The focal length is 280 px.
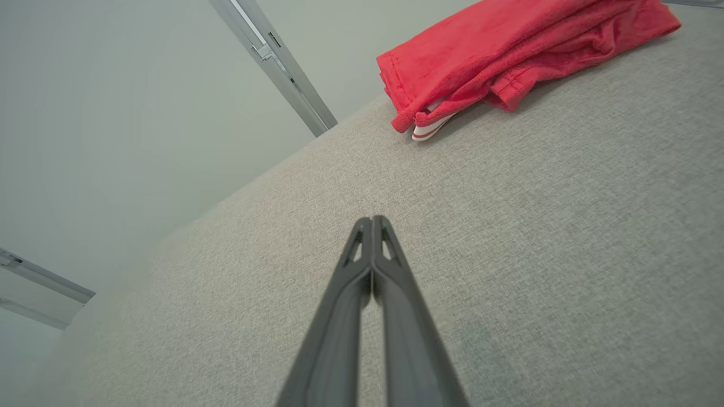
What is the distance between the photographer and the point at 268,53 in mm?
635

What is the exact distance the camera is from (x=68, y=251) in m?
0.84

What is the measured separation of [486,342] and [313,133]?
0.71 metres

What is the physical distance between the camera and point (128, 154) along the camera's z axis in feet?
2.31

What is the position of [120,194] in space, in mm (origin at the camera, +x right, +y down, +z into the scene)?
(-677, -22, 766)

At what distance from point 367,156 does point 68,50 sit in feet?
2.36

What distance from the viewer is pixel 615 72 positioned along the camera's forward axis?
8.32 inches

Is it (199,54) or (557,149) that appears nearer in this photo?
(557,149)

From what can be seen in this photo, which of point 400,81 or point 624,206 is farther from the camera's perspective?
point 400,81

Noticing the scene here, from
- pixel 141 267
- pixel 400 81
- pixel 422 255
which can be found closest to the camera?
pixel 422 255

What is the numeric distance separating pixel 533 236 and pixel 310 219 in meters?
0.19

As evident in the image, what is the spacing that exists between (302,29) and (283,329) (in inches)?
25.27

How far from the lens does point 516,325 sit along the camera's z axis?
5.50 inches

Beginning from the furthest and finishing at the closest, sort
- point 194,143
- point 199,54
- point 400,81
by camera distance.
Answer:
1. point 194,143
2. point 199,54
3. point 400,81

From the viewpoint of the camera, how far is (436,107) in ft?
0.83

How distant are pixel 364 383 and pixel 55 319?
4.140 feet

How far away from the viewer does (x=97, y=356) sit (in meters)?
0.33

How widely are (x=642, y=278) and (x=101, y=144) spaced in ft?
3.21

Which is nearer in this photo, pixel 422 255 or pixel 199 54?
pixel 422 255

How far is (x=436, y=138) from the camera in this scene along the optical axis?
263 mm

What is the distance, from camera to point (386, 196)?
0.24 m

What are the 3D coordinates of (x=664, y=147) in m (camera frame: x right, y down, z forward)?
(0.179, -0.033, 0.157)

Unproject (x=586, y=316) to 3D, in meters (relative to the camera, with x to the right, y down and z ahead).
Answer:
(0.106, 0.054, 0.128)
